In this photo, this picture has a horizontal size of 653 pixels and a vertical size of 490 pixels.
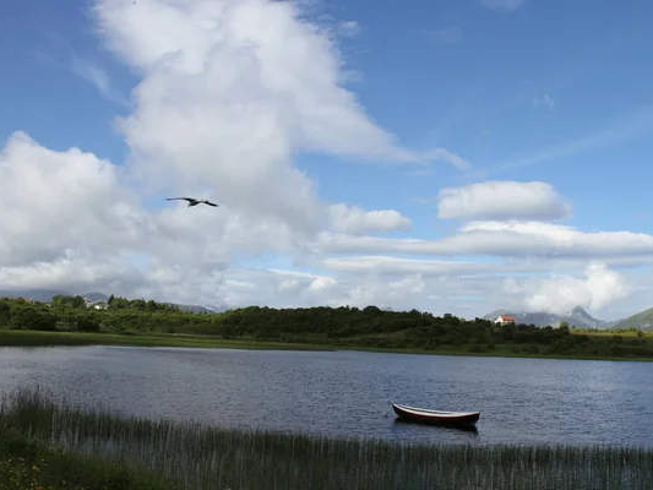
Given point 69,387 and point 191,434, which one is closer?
point 191,434

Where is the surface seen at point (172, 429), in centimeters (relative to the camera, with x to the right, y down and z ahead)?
(-780, 933, 3177)

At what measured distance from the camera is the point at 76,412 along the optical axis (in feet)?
116

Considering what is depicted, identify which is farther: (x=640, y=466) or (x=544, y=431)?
(x=544, y=431)

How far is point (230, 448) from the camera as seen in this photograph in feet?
97.7

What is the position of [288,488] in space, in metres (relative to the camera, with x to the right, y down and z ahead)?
(-1.45, 9.35, 24.01)

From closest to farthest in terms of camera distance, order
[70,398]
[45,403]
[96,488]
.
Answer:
1. [96,488]
2. [45,403]
3. [70,398]

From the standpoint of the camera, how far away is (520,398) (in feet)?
248

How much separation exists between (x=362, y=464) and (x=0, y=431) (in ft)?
48.9

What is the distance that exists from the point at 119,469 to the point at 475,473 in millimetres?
15537

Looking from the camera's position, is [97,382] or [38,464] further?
[97,382]

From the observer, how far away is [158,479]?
21519 millimetres

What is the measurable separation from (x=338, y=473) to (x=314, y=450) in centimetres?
344

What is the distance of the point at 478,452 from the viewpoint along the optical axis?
31133mm

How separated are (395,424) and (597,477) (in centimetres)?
2244

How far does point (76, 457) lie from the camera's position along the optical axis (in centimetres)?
2272

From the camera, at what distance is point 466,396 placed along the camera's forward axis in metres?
75.7

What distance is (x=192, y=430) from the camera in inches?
1256

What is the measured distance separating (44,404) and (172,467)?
1604cm

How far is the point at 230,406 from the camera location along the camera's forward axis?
53391mm

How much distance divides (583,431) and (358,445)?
32.3 meters

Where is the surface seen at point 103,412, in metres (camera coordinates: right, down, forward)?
(-12.98, 9.75, 36.70)

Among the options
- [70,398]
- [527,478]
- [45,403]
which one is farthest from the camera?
[70,398]
